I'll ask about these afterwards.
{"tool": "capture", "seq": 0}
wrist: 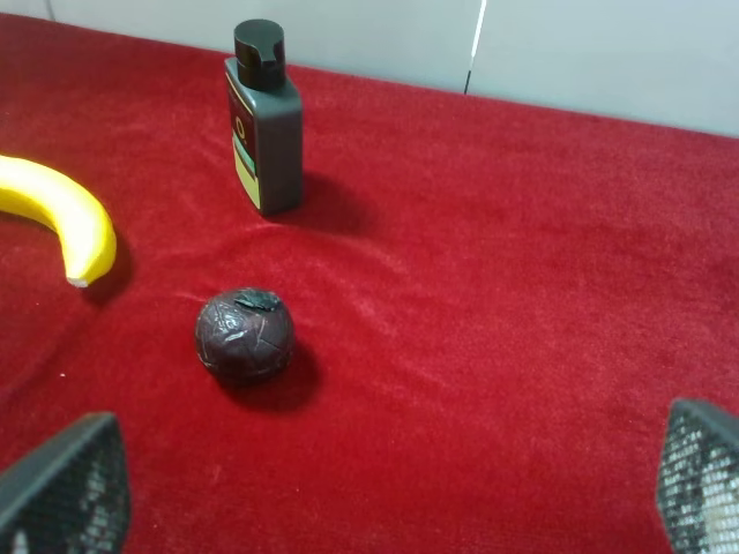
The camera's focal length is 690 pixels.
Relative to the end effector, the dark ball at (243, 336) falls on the left.
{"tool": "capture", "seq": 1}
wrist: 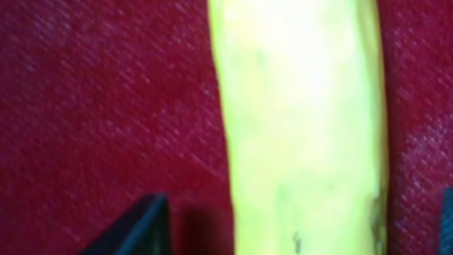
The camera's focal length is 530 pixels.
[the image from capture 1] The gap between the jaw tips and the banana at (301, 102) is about 3.7 centimetres.
